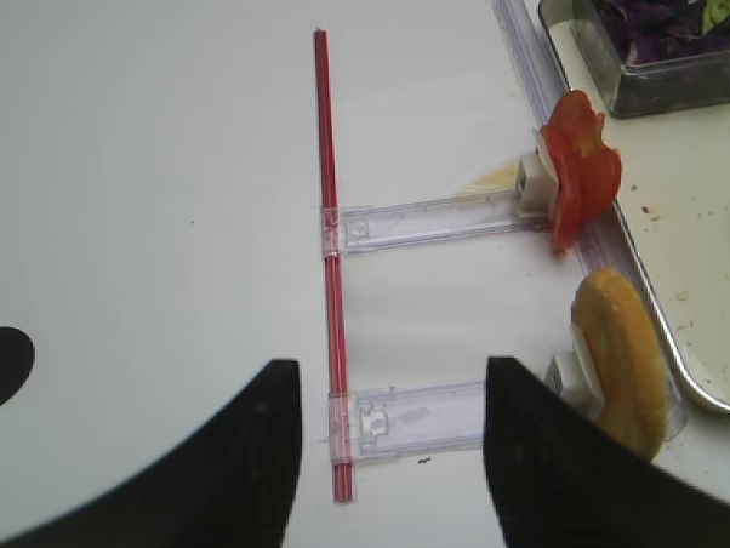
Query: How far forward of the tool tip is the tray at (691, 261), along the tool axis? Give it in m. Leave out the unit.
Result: 0.240
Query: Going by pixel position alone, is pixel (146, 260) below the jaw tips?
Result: no
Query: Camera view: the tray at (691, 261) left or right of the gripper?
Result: right
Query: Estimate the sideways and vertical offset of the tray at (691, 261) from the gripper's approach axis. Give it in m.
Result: 0.188 to the right and 0.064 down
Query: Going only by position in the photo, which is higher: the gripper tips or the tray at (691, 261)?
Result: the tray at (691, 261)
